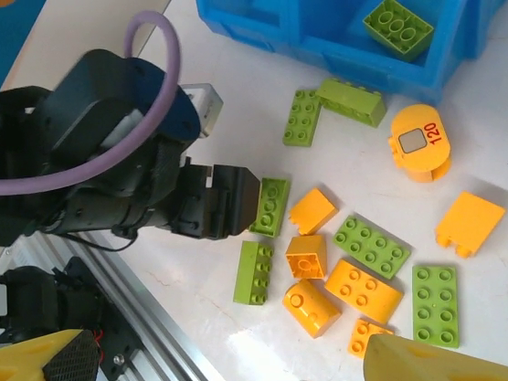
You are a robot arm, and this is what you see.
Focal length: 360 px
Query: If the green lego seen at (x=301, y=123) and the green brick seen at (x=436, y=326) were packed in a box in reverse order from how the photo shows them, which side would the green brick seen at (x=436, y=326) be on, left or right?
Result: left
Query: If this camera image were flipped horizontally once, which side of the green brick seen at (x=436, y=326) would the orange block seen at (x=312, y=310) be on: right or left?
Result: right
